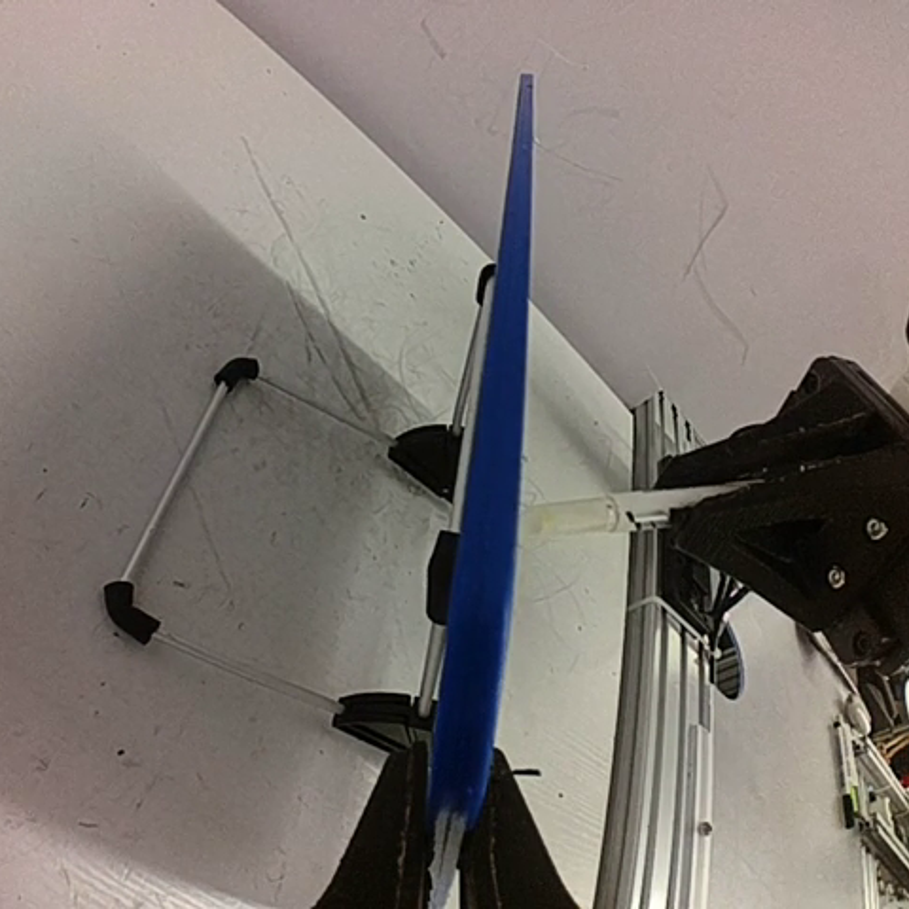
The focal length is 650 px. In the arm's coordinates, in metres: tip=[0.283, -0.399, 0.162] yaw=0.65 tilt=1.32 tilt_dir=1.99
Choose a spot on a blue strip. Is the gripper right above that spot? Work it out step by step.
Blue strip: pixel (487, 563)
Spot straight below the gripper: (146, 833)
Offset right in the picture ~ -0.032 m (as if seen from straight overhead; perspective puts the point's pixel right of the landing spot)
Offset up in the picture ~ 0.006 m
Picture right, in the arm's axes = (cos(yaw), sin(yaw)) = (cos(0.65), sin(0.65)) = (0.796, 0.605)
Picture up, in the arm's axes = (-sin(yaw), cos(yaw)) = (-0.605, 0.796)
Move = offset right * picture right + offset up * picture up = -0.032 * (0.796, 0.605) + 0.006 * (-0.605, 0.796) = (-0.029, -0.015) m
New position = tip + move = (0.283, -0.399) + (-0.029, -0.015) = (0.254, -0.414) m
Distance to move = sqrt((-0.029)**2 + (-0.015)**2) = 0.033 m
Lined up (within 0.02 m)? 0.033 >= 0.02, so no
